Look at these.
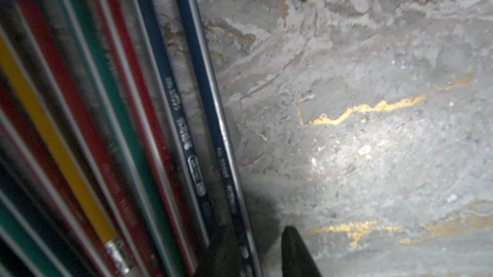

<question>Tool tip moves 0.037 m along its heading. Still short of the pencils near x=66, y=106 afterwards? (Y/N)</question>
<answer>N</answer>
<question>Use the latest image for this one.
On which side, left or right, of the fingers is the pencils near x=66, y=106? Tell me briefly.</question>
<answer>Going by the photo, left.</answer>
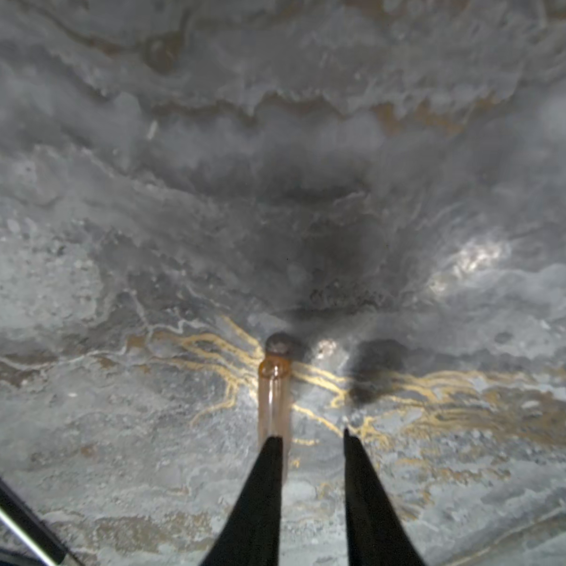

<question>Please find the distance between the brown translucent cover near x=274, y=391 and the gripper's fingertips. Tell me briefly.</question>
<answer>Roughly 0.023 m.</answer>
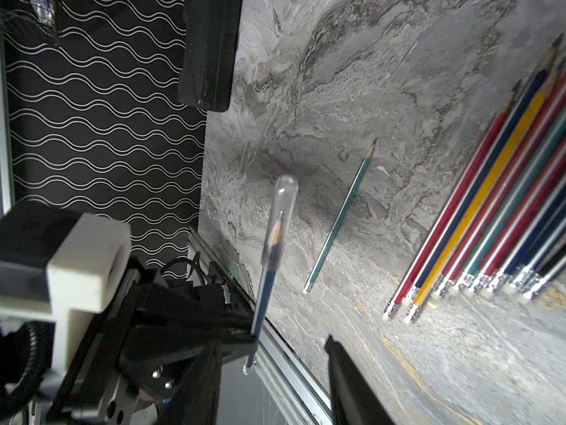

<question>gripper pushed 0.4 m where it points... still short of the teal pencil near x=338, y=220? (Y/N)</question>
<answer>N</answer>
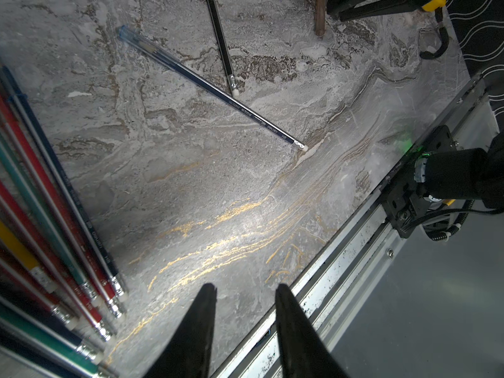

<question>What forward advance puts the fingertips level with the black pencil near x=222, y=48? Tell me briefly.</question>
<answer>0.171 m ahead.</answer>
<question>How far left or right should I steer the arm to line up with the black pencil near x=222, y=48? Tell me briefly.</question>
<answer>Approximately 0.023 m left.</answer>
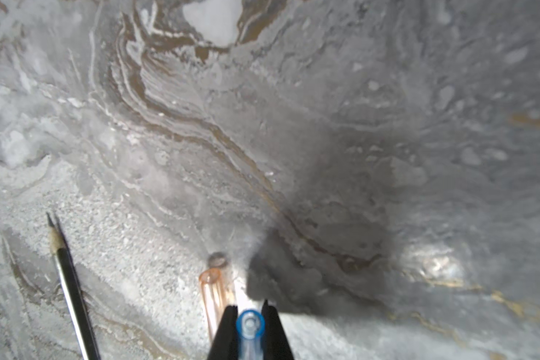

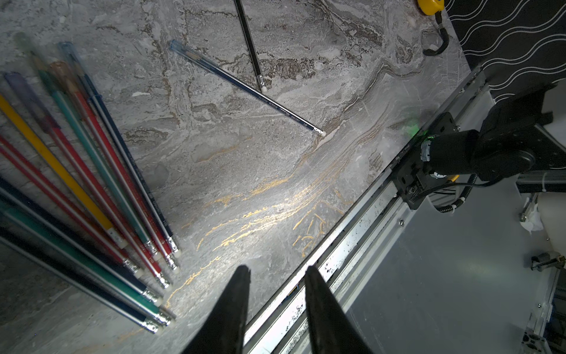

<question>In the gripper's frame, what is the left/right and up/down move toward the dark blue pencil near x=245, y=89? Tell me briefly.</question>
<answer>0.038 m left and 0.061 m up, roughly.</answer>
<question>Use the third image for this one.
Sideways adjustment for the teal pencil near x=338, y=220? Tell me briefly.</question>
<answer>About 0.064 m right, I think.</answer>
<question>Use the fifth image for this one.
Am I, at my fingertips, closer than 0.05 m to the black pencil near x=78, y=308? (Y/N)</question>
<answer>N</answer>
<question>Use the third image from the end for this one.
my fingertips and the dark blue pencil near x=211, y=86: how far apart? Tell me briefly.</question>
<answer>approx 0.168 m</answer>
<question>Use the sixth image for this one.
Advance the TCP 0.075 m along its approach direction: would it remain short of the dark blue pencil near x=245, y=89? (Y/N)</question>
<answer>Y</answer>
